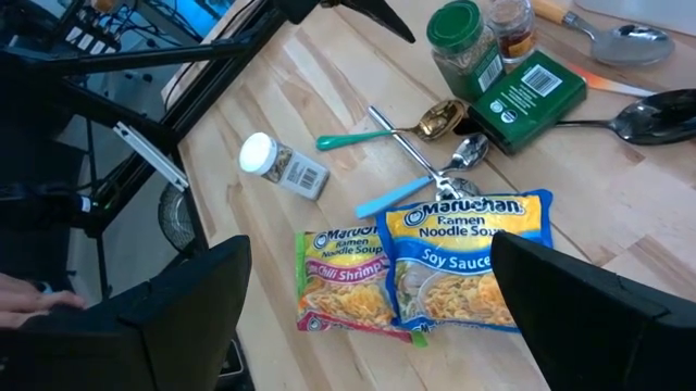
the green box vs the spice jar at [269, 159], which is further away the spice jar
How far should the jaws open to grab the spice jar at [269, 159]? approximately 41 millimeters
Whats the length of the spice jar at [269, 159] approximately 107 millimeters
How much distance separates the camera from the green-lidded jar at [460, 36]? approximately 281 millimeters
